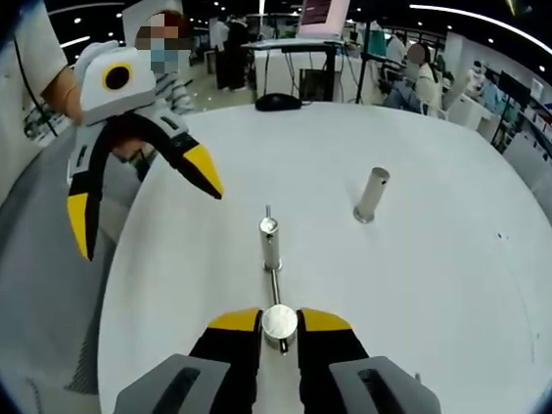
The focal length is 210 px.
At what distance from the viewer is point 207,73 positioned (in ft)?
14.28

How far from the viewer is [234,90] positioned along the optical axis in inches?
123.62

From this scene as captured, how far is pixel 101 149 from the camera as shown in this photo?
0.413ft

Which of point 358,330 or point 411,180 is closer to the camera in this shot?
point 358,330

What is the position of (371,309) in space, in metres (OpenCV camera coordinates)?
(0.086, 0.090, 0.155)

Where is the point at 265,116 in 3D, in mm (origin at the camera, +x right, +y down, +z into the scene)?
(-22, -198, 426)

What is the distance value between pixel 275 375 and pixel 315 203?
0.617 feet

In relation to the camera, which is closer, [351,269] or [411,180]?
[351,269]

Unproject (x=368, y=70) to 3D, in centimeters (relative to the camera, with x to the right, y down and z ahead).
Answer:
(85.9, -128.0, 149.1)

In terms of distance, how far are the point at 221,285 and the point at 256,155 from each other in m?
0.21

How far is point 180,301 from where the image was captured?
162 millimetres

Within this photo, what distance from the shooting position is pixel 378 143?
1.159 feet

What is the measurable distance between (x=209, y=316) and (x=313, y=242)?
0.405ft

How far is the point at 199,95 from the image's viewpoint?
3.13m

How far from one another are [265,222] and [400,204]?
20.1 cm

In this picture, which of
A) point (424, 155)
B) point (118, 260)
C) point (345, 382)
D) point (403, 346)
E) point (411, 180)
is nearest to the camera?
point (345, 382)

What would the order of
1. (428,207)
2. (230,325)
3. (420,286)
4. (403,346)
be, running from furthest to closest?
(428,207), (420,286), (403,346), (230,325)

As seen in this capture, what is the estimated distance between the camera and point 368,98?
1.76 m

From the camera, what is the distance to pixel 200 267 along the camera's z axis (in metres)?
0.19

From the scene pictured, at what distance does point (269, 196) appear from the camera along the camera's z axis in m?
0.25

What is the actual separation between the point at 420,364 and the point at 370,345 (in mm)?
60

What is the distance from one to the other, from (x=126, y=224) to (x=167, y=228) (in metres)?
0.07

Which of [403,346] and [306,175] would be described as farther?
[306,175]
